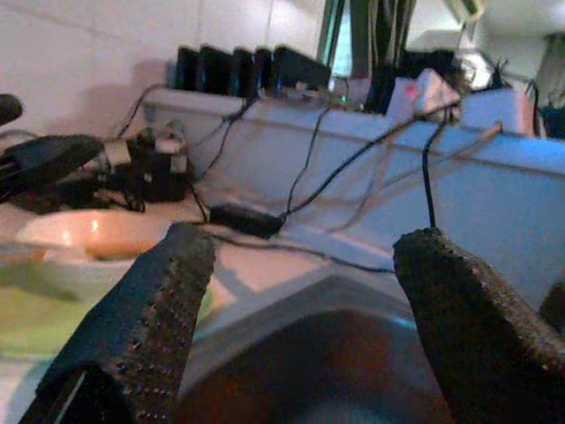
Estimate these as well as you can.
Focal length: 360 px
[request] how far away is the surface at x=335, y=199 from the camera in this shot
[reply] I'd say 57.1 cm.
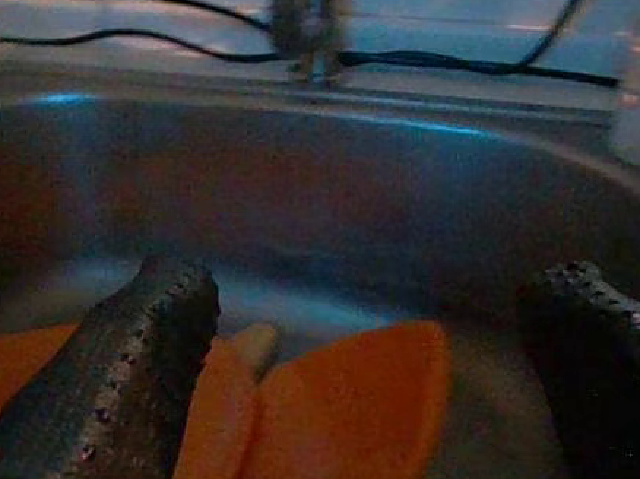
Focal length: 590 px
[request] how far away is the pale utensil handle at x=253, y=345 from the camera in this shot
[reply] I'd say 42.9 cm.
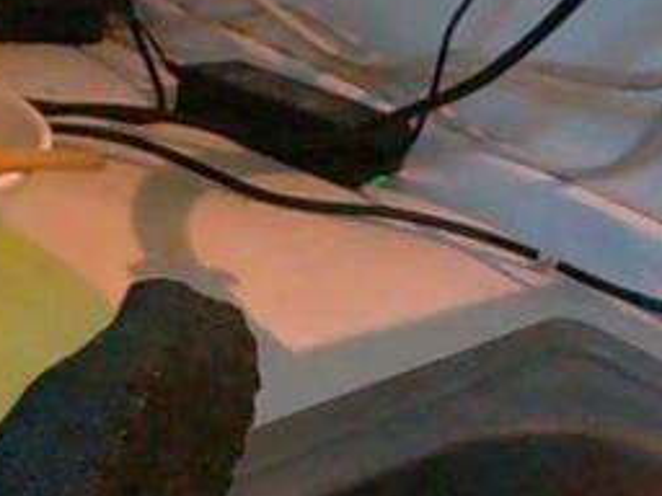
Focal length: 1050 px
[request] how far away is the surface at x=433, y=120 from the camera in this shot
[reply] I'd say 56.1 cm.
